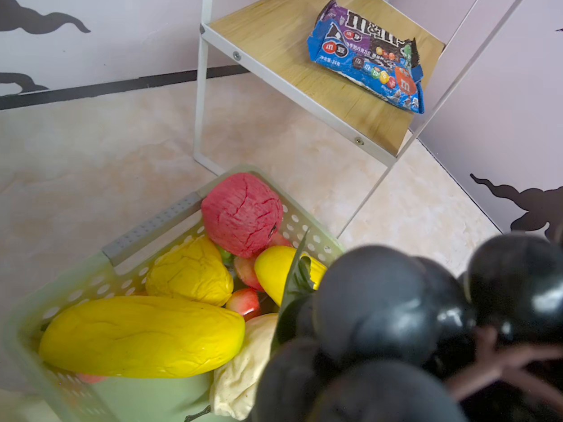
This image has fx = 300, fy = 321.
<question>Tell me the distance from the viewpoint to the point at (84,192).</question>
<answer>0.349 m.</answer>
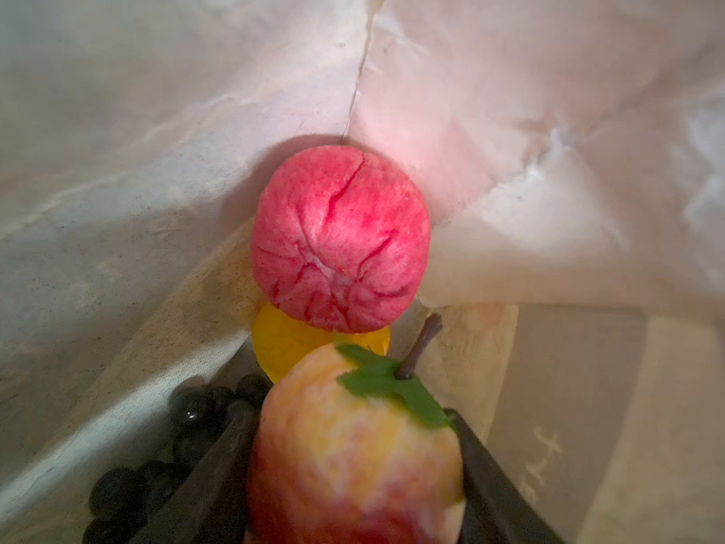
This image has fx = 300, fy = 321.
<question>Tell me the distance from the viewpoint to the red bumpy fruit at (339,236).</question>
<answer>0.089 m.</answer>
